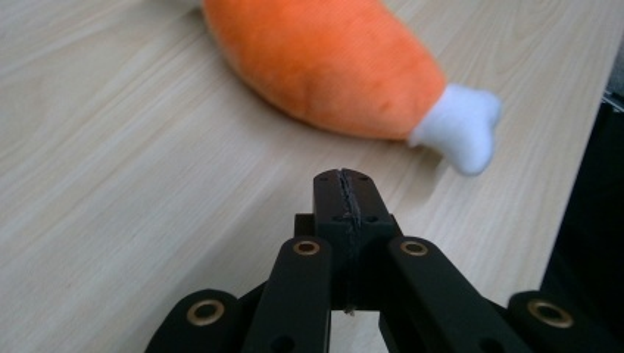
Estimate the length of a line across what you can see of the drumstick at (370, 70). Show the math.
Real size ≈ 15.2 cm
Edges: (207, 19), (500, 112)
Size in pixels = √((500 − 207)² + (112 − 19)²) = 307 px
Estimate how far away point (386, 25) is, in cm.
14.3
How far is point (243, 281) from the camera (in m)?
0.14
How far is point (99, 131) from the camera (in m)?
0.15
